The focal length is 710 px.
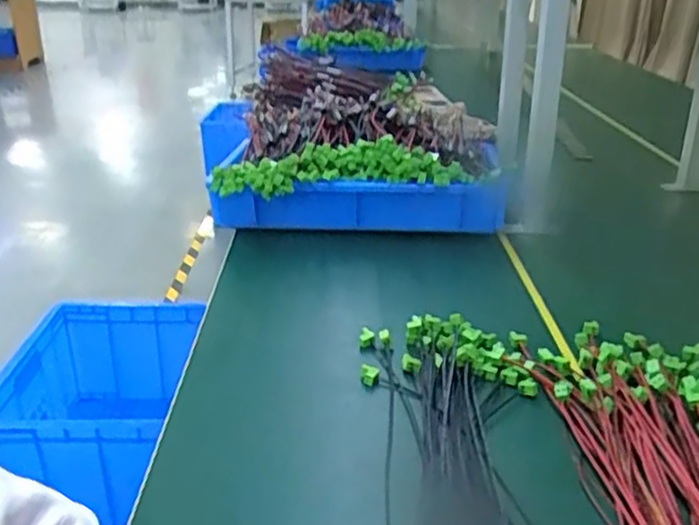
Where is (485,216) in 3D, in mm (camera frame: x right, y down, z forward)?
(195, -66, 1009)

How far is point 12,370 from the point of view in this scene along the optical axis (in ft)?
4.490

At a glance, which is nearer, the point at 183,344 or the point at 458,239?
the point at 458,239

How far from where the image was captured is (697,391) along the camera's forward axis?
0.621 meters

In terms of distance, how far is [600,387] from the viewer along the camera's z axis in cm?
66.0

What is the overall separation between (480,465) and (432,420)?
0.227ft

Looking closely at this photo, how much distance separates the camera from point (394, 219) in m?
1.068

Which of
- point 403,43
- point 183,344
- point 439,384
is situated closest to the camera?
point 439,384

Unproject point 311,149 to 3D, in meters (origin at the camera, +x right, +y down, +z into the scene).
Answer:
(-0.058, -0.172, 1.070)

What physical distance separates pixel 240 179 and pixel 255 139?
0.808ft

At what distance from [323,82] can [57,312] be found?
74.6cm

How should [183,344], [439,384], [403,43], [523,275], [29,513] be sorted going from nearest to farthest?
1. [29,513]
2. [439,384]
3. [523,275]
4. [183,344]
5. [403,43]

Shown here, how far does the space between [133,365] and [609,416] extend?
47.00 inches

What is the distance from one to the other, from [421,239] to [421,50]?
6.207ft

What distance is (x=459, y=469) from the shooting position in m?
0.579

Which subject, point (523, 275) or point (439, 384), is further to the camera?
point (523, 275)

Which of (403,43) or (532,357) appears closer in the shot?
(532,357)

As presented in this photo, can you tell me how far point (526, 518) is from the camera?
53.2 cm

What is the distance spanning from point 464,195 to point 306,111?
17.37 inches

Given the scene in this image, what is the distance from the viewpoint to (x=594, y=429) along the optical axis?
621 millimetres

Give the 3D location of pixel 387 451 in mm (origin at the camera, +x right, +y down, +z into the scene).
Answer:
(33, 163, 610)

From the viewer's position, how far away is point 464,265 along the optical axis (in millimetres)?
1028

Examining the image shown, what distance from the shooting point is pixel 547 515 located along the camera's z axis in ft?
1.750
